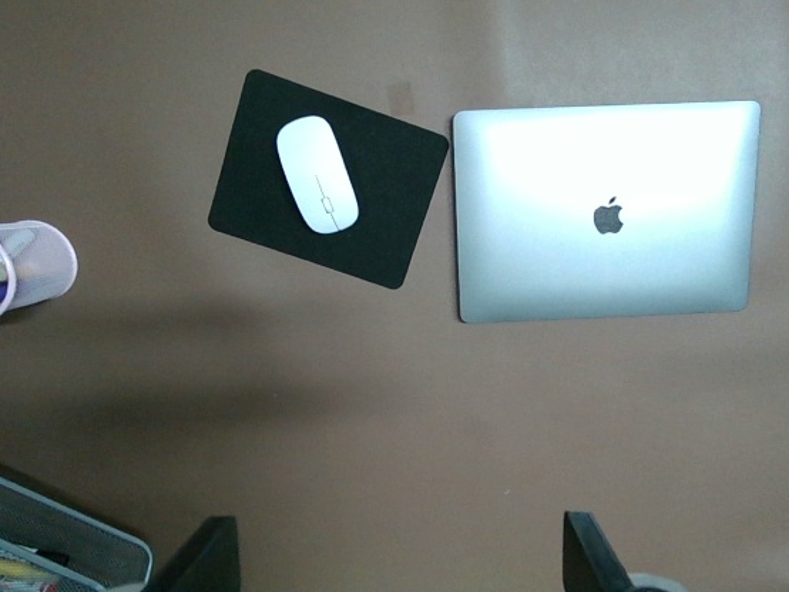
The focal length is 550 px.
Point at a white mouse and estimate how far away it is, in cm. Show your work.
Location: (312, 162)
Endpoints: (297, 120), (336, 230)
Size in the image = sqrt((336 - 297)**2 + (230 - 120)**2) = 117 px
Physical size ~ 10.9 cm
Distance from the camera = focal length * physical size / size in the image = 550 * 10.9 / 117 = 51.2 cm
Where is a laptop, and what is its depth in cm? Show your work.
Location: (607, 211)
Endpoints: (456, 217), (752, 206)
Size in the image = sqrt((752 - 456)**2 + (217 - 206)**2) = 296 px
Physical size ~ 30.1 cm
Distance from the camera = focal length * physical size / size in the image = 550 * 30.1 / 296 = 55.9 cm
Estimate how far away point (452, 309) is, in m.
0.578
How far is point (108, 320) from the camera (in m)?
0.573
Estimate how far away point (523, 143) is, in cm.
53.8
